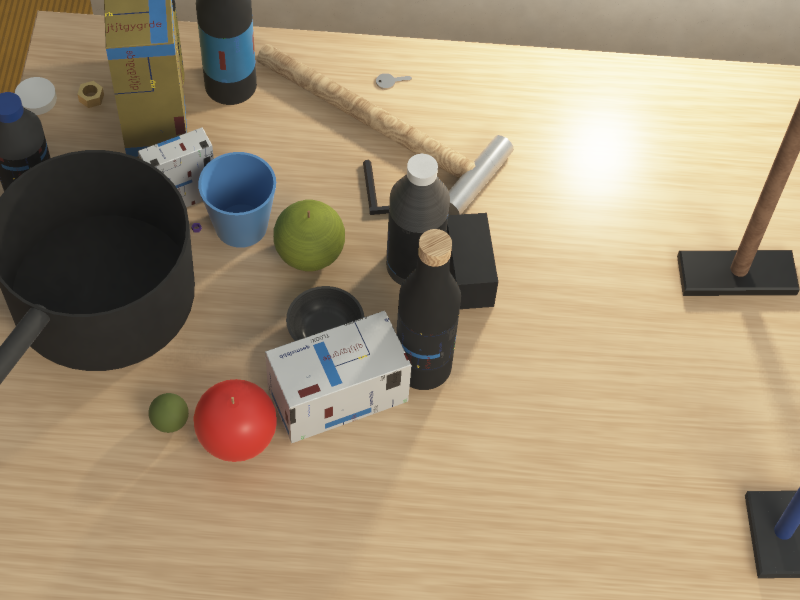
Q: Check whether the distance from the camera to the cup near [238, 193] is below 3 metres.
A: Yes
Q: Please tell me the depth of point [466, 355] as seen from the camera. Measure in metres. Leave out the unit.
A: 1.62
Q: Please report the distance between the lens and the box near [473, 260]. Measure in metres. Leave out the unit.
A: 1.62
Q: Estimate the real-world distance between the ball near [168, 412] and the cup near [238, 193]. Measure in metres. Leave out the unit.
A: 0.28
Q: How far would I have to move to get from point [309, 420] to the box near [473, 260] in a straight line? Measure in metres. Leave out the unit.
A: 0.25
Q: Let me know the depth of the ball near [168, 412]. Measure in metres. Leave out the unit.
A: 1.53
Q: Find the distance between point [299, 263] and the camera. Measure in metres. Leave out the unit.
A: 1.63
